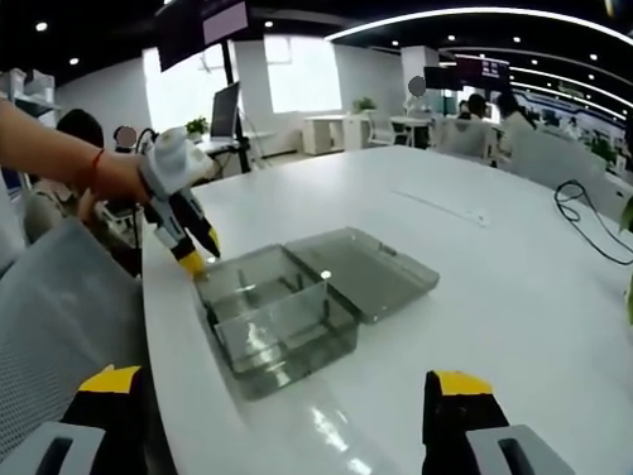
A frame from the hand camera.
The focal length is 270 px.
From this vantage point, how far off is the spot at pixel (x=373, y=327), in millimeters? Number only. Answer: 258
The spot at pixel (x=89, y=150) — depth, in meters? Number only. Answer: 0.228
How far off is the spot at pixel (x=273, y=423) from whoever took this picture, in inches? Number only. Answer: 6.6
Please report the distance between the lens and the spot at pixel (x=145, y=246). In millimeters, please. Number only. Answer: 456
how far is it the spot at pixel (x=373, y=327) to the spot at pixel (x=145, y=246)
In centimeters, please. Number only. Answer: 45.1
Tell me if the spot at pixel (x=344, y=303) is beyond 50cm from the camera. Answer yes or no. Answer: No.
